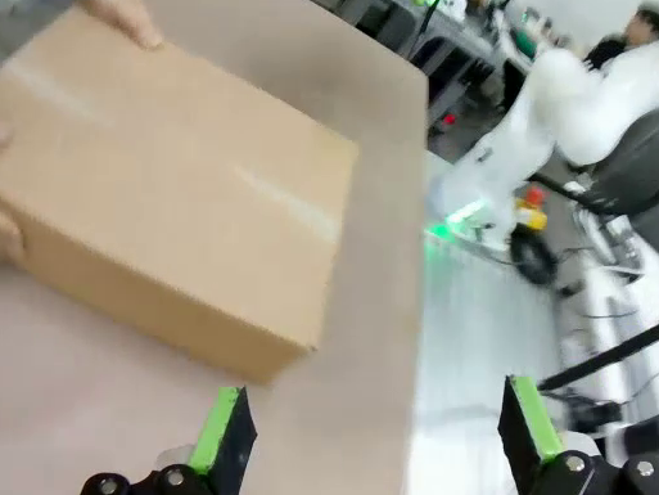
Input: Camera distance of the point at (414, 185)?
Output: Its depth is about 69.0 cm.
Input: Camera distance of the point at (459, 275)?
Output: Its depth is about 85.3 cm.
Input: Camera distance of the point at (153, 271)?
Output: Its depth is about 31.7 cm.
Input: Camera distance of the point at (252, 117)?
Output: Its depth is about 44.2 cm.
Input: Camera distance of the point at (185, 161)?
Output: Its depth is about 37.6 cm.
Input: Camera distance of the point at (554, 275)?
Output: Its depth is about 100.5 cm.
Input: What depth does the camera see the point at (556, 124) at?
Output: 68.8 cm, roughly.
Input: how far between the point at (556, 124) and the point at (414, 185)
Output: They're about 27.0 cm apart.
